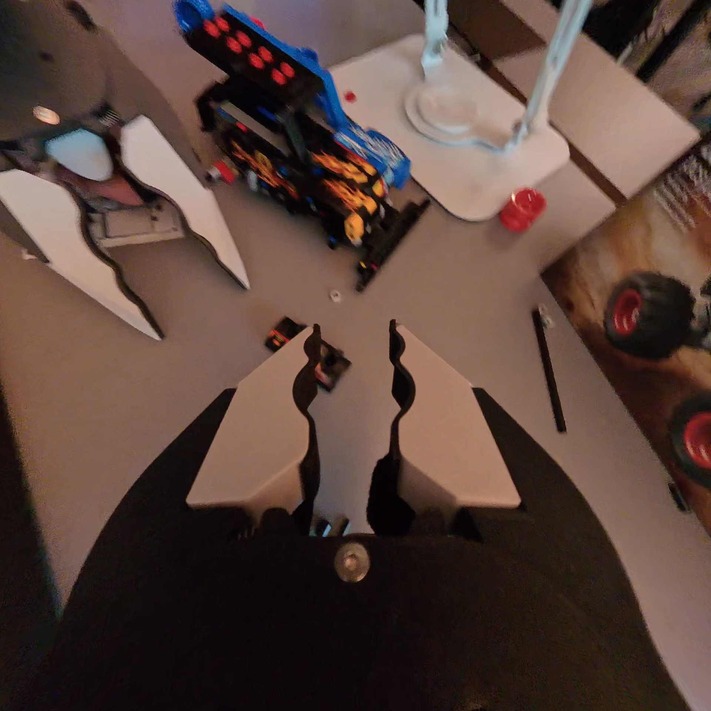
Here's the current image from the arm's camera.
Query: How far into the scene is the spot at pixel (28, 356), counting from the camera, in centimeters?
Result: That's 19.0 centimeters.
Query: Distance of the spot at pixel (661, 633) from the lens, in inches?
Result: The spot at pixel (661, 633) sits about 6.8 inches away.
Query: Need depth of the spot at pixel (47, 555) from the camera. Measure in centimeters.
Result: Roughly 16.0 centimeters from the viewpoint.
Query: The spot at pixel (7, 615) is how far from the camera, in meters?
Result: The spot at pixel (7, 615) sits about 0.139 meters away.
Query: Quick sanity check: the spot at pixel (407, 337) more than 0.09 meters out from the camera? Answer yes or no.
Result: yes
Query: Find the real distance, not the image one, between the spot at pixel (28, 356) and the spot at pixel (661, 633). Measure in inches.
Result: Looks like 16.5 inches.
